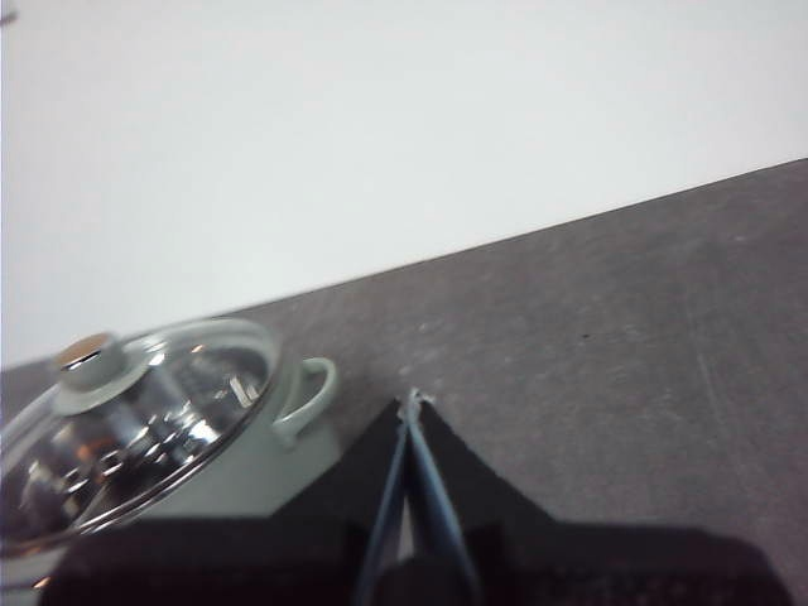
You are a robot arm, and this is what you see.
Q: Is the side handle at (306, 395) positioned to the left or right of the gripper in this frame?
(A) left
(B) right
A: A
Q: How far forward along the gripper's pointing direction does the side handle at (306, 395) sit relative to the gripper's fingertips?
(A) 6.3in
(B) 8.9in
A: B
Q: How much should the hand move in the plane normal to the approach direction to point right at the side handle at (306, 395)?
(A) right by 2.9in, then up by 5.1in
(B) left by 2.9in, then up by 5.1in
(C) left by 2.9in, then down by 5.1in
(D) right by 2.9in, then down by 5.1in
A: C
